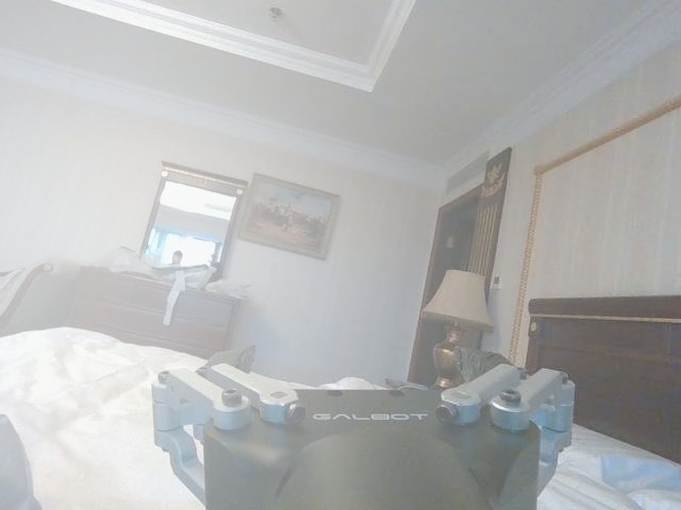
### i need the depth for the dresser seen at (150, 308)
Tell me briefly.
The dresser seen at (150, 308) appears at a camera distance of 10.0 feet.

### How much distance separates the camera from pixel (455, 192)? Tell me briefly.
In camera coordinates, pixel (455, 192) has a depth of 12.1 feet.

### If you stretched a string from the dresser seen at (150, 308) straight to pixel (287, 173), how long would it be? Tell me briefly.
The dresser seen at (150, 308) and pixel (287, 173) are 5.4 feet apart.

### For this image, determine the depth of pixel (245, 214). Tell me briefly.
Relative to the camera, pixel (245, 214) sits at a depth of 12.2 feet.

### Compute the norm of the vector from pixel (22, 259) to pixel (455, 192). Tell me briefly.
The estimated distance from pixel (455, 192) to pixel (22, 259) is 12.1 feet.

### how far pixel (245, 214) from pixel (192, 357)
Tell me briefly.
distance from pixel (245, 214) to pixel (192, 357) is roughly 7.3 feet

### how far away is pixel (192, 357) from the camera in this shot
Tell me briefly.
Pixel (192, 357) lies at roughly 5.3 feet from the camera.

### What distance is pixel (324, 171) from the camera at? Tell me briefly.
The estimated depth of pixel (324, 171) from the camera is 12.7 feet.

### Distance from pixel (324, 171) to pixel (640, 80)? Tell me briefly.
Taking depth into account, pixel (640, 80) and pixel (324, 171) are 8.2 feet apart.

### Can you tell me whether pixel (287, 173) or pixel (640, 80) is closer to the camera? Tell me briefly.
Comparing pixel (287, 173) with pixel (640, 80), the nearer to the camera is pixel (640, 80).

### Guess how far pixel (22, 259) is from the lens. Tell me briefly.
Relative to the camera, pixel (22, 259) sits at a depth of 11.1 feet.

